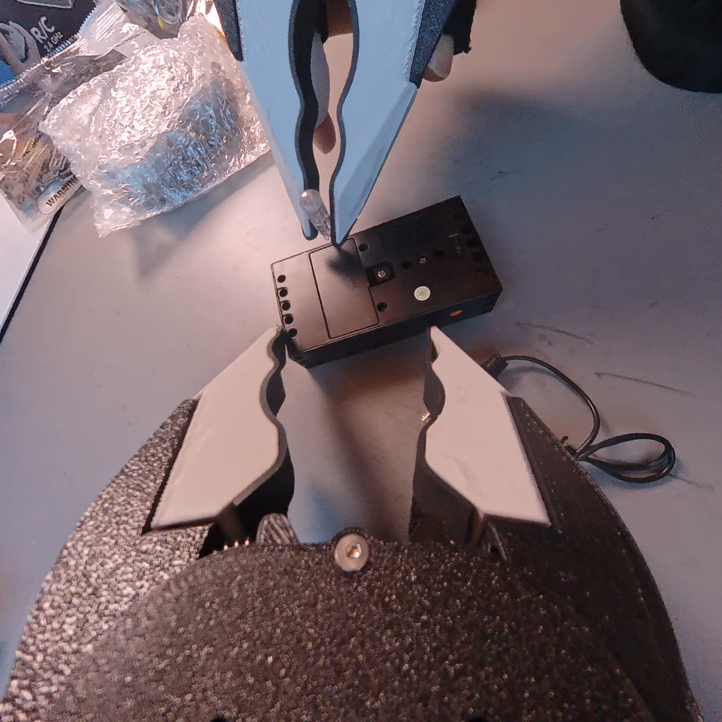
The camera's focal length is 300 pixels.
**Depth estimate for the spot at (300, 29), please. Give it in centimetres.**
Looks like 10.5 cm.

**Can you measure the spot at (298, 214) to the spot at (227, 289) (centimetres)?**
The distance is about 8.2 cm.

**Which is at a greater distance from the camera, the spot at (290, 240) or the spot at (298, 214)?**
That would be the spot at (290, 240).

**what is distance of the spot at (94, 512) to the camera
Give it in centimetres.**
6.2 cm, roughly.

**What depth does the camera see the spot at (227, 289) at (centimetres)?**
Close to 19.6 cm.

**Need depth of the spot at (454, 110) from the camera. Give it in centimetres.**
The depth is 19.7 cm.

